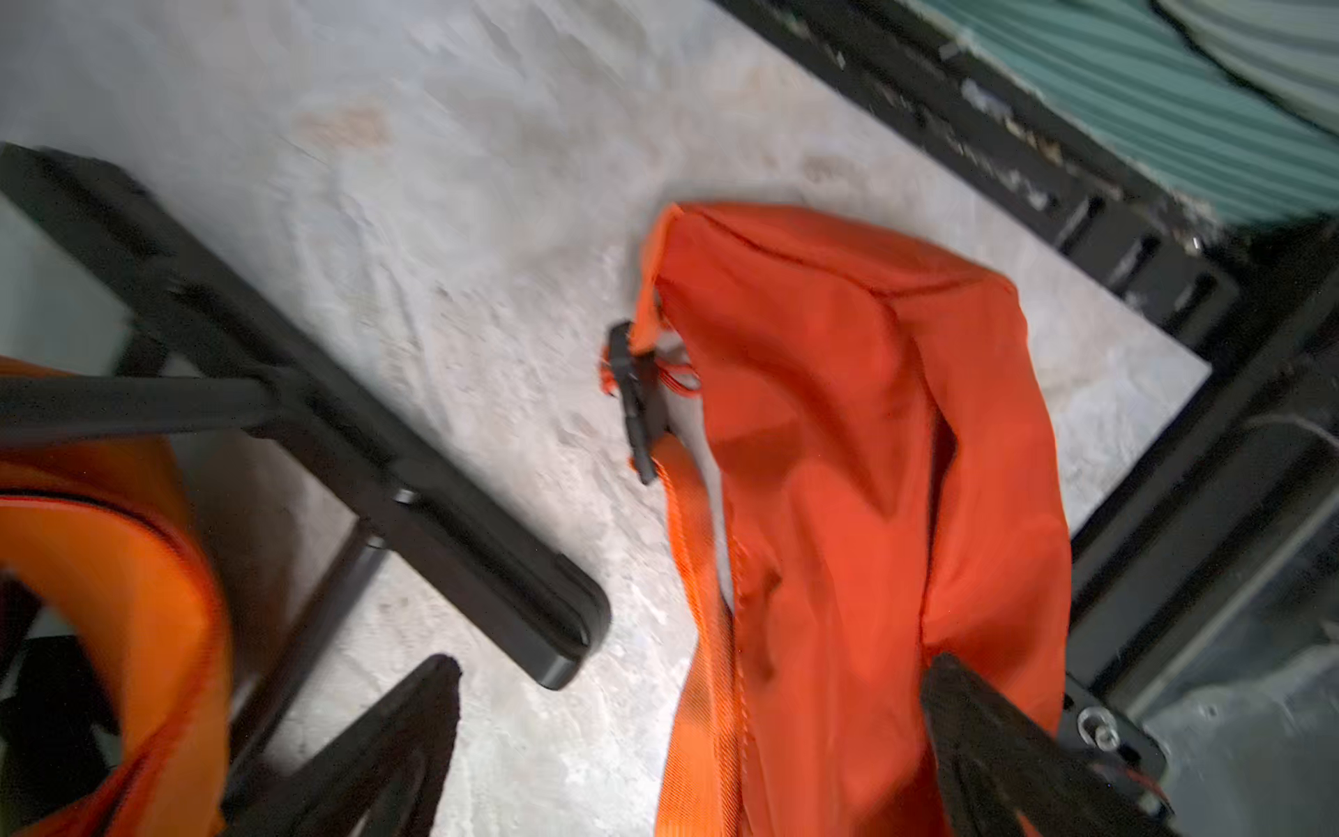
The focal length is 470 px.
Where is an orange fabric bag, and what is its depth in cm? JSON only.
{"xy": [881, 440], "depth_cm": 17.4}
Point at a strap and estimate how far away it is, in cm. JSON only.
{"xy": [699, 792], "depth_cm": 23.1}
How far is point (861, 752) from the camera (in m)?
0.19
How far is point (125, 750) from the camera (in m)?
0.19
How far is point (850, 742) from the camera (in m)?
0.18
